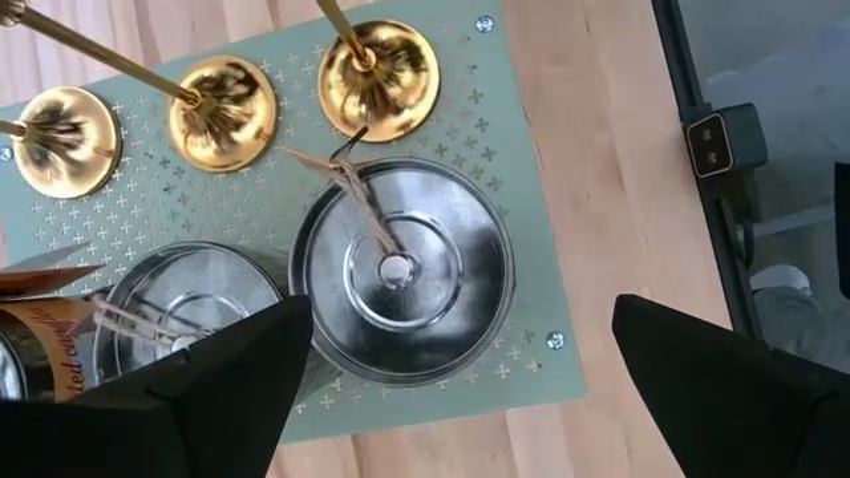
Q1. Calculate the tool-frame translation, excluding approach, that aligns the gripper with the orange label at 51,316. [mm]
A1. Just 172 millimeters left and 37 millimeters down.

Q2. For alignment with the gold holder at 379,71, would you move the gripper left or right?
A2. Left, I think.

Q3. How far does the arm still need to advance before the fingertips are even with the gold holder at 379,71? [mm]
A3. Roughly 148 millimeters.

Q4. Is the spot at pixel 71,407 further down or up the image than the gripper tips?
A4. The spot at pixel 71,407 is further down in the image.

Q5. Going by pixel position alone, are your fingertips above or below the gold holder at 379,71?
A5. The fingertips appear below the gold holder at 379,71 in the picture.

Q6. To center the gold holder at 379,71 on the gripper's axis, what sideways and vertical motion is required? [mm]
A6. It's 37 millimeters left and 63 millimeters up.

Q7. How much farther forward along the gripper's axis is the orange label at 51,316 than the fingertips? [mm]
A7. Around 63 millimeters forward.

